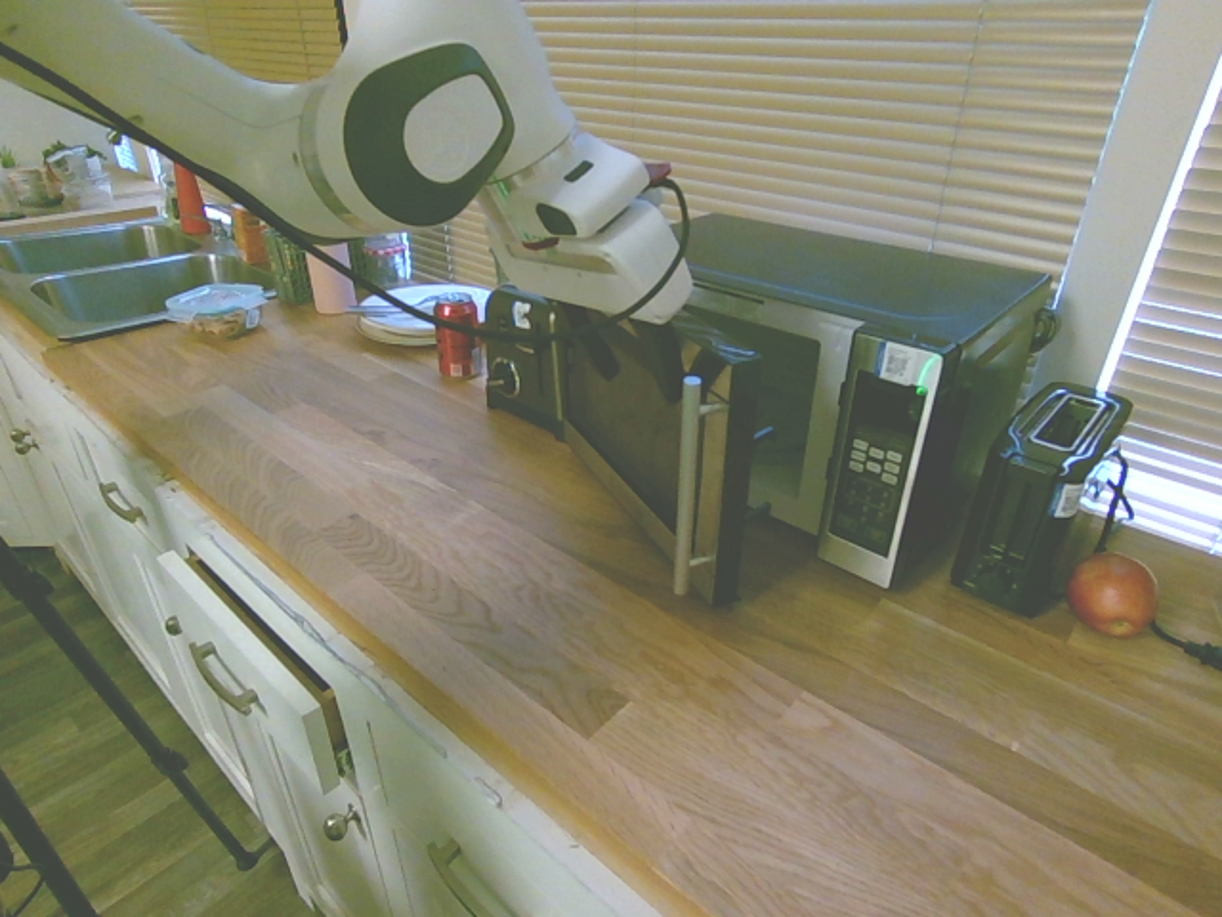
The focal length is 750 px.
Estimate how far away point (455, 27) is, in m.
0.427
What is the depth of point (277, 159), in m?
0.453
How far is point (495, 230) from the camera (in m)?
0.601
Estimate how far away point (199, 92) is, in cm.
43.2
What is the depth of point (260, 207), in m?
0.490
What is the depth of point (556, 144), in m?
0.493
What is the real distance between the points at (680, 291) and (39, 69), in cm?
36.0
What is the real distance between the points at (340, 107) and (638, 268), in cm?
19.5
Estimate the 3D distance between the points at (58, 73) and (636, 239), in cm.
31.3
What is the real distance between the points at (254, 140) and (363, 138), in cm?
11.2
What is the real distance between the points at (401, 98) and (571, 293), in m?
0.217
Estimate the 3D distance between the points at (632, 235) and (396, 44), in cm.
17.2
